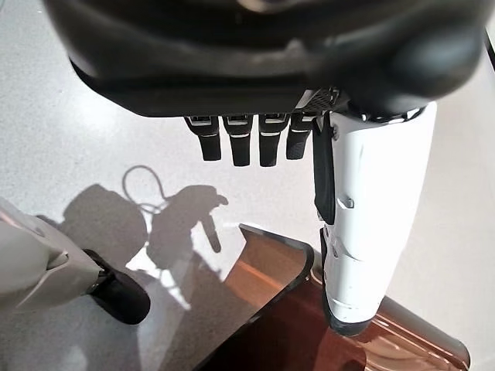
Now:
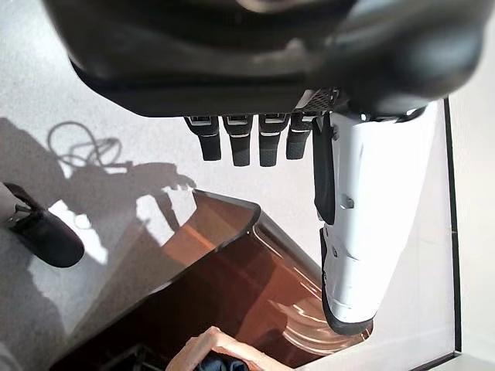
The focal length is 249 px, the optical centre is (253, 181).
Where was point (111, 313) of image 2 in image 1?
[185, 360]
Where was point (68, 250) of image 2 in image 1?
[138, 305]
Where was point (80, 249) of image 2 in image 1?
[147, 302]
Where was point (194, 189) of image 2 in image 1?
[241, 224]
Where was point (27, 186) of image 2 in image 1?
[96, 251]
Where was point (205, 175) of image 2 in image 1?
[248, 208]
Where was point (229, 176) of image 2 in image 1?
[271, 204]
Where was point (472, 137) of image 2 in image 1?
out of view
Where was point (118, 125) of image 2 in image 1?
[163, 179]
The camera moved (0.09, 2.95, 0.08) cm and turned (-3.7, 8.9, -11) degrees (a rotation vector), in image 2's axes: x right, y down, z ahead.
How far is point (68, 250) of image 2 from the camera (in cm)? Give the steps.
Match in image 1: (138, 305)
Lens distortion: small
Without the rotation = (138, 305) rotated by (3.7, -8.9, 11) degrees = (69, 267)
Parallax in y = 267 - 250 = 17 px
Pixels from centre = 267 - 181 = 86 px
Depth = (focal length * move down - pixels from centre * move ahead) / parallax = (249 * 2.95 - 86 * 0.08) / 17 = (734.55 - 6.88) / 17 = 727.67 / 17 = 42.8 cm
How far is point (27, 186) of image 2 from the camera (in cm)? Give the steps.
Match in image 1: (96, 251)
Lens distortion: small
Without the rotation = (96, 251) rotated by (3.7, -8.9, 11) degrees = (28, 203)
Parallax in y = 203 - 186 = 17 px
Pixels from centre = 203 - 181 = 22 px
Depth = (focal length * move down - pixels from centre * move ahead) / parallax = (249 * 2.95 - 22 * 0.08) / 17 = (734.55 - 1.76) / 17 = 732.79 / 17 = 43.1 cm
